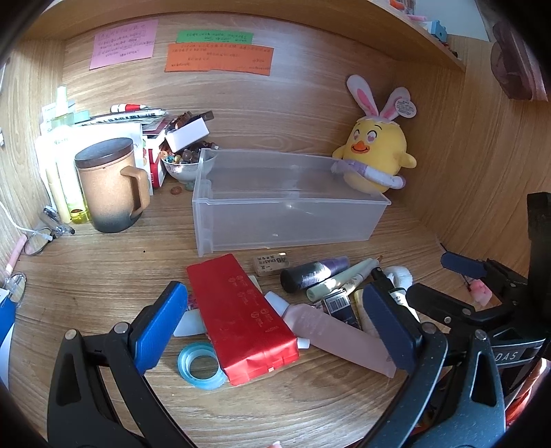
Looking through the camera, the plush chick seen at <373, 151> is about 378 millimetres away.
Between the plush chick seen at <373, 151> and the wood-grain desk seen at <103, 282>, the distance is 488 millimetres.
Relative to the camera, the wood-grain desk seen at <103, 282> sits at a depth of 168 millimetres.
